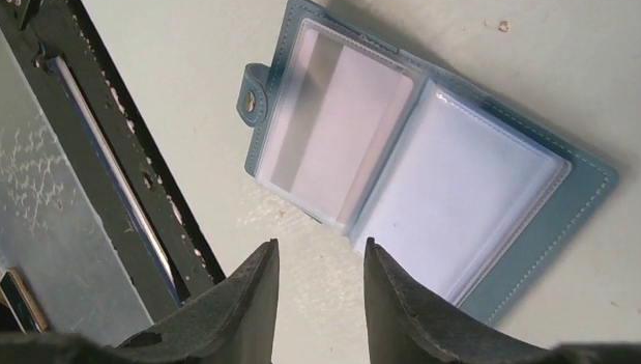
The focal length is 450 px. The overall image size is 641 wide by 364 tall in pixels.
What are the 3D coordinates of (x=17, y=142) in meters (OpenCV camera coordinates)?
(-0.333, -0.043, 0.491)

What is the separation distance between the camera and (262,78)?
0.720 ft

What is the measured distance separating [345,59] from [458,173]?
7.0cm

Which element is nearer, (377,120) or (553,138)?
(553,138)

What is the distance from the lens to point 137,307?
433 millimetres

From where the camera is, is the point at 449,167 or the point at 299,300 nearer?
the point at 449,167

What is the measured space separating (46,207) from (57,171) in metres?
0.076

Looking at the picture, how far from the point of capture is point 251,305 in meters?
0.091

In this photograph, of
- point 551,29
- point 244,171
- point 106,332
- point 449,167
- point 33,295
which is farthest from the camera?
point 33,295

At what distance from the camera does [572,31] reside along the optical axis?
0.161 meters

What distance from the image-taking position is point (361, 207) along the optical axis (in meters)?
0.226

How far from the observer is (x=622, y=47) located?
154 mm

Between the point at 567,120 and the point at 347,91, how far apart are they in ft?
0.301

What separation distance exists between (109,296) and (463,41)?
0.433m

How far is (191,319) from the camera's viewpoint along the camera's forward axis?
3.24 inches

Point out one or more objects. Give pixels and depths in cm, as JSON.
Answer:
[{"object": "card holder", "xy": [420, 173], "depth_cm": 19.8}]

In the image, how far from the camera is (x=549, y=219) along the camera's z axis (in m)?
0.175

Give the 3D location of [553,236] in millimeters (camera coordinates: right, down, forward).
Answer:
(93, 22, 176)
